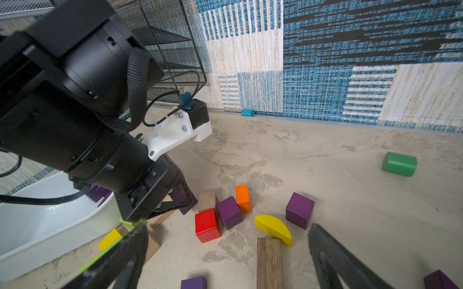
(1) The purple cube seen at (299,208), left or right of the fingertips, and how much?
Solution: Right 9.6 cm
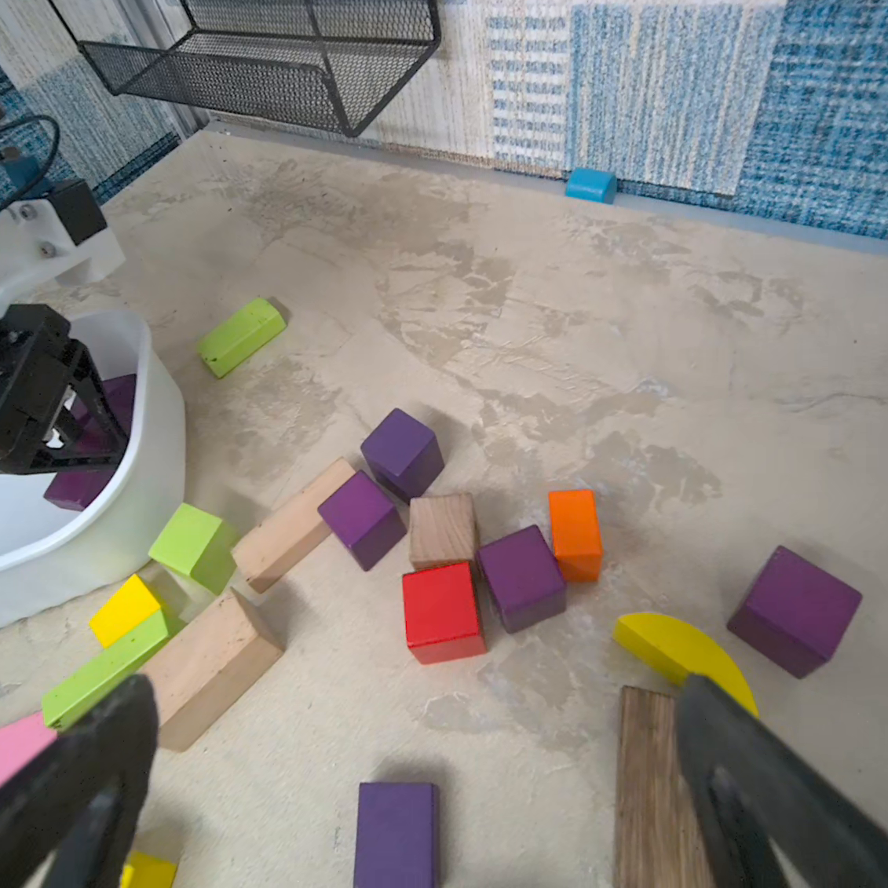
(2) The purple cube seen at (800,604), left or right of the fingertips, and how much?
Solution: Right 14.0 cm
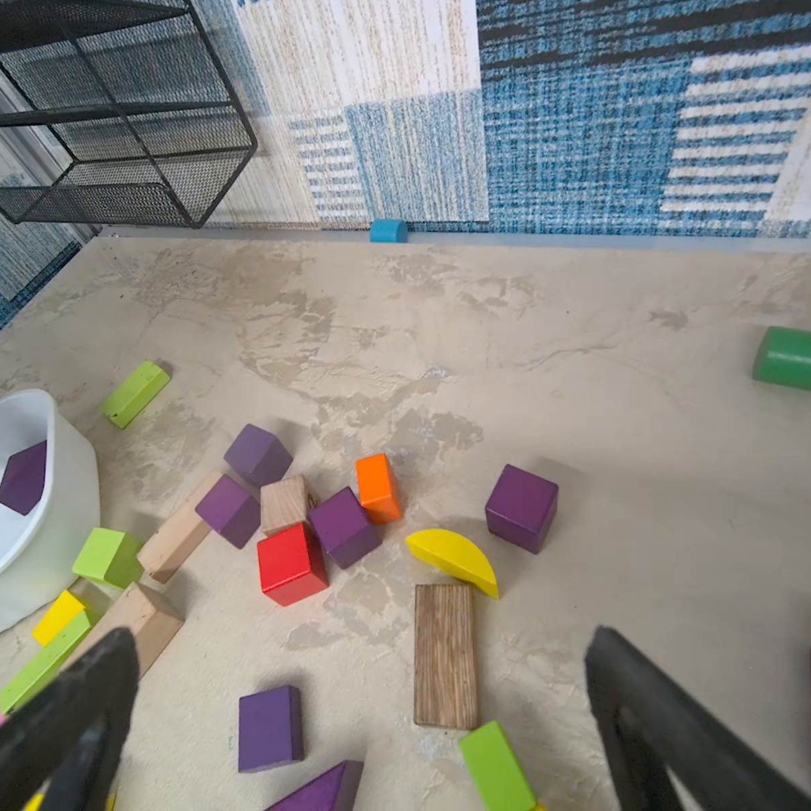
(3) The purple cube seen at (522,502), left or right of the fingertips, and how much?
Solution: Right 8.2 cm
